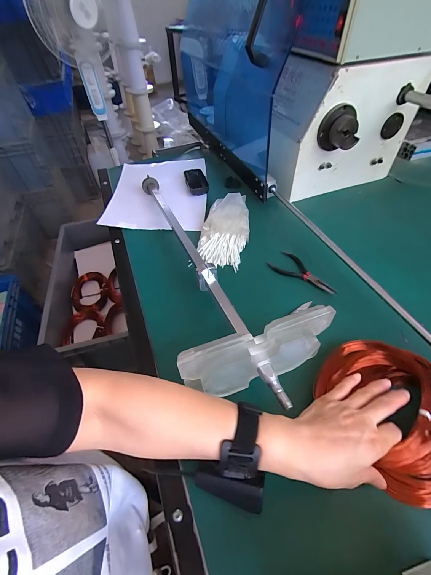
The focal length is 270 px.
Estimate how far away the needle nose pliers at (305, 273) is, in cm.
50.2
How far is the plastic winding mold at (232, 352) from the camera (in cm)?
32.5
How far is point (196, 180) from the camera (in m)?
0.722
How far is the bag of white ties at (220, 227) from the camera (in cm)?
57.7
